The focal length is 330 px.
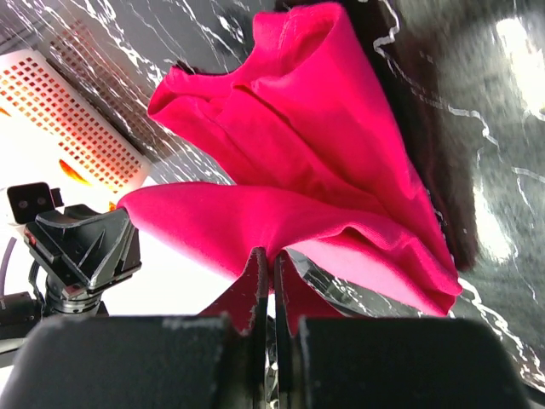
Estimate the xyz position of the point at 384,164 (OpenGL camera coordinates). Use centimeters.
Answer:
(6.1, 2.4, -18.7)

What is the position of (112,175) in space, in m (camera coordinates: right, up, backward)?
(-0.298, 0.060, -0.606)

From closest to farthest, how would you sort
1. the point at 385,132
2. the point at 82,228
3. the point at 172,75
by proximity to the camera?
the point at 385,132
the point at 172,75
the point at 82,228

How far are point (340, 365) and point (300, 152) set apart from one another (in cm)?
19.7

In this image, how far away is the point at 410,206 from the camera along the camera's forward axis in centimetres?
20.0

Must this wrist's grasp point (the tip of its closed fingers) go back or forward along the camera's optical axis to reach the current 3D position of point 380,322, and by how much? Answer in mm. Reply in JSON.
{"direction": "back", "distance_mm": 115}

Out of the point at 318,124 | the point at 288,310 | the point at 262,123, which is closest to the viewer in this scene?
the point at 288,310

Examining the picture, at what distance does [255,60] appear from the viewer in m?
0.19

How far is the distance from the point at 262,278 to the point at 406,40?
0.11 metres

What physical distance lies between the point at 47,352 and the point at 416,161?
190 mm

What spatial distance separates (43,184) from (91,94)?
25.3 cm

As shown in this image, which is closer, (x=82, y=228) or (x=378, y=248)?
(x=378, y=248)

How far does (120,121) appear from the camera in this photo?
57.2cm

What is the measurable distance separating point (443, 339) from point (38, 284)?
428 mm

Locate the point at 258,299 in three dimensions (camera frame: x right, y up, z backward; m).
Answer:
(-0.004, -0.023, -0.084)

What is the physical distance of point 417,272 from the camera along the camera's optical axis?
8.94 inches

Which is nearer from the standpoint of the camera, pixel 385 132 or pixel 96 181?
pixel 385 132

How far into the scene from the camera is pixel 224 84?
241 millimetres

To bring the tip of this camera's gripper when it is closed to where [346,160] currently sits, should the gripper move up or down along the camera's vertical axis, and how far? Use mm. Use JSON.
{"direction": "up", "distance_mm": 48}

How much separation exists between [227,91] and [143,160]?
45.9cm

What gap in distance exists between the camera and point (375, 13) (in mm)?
136

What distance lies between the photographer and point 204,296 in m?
0.96

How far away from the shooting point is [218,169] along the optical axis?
429 millimetres

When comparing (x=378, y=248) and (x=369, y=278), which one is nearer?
(x=378, y=248)

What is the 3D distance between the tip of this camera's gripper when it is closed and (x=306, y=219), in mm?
26

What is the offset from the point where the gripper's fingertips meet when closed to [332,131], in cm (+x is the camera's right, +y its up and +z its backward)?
(3.4, 6.3, -4.3)

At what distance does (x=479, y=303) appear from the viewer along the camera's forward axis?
0.26 metres
